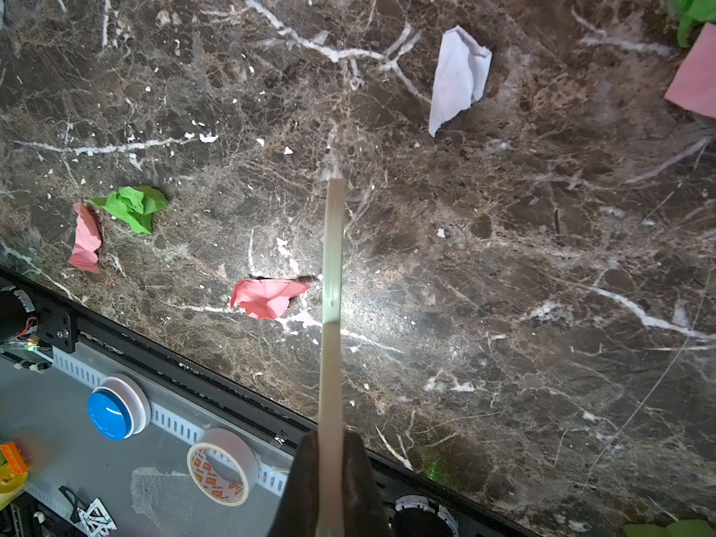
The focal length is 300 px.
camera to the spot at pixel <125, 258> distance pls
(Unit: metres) 0.343 metres
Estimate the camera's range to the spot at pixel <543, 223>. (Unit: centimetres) 24.0 centimetres
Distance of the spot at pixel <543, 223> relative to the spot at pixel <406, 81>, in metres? 0.142 metres
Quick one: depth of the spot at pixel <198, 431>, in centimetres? 37.9 centimetres
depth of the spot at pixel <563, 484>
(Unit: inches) 11.2 inches
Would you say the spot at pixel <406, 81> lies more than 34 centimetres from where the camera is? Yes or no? no
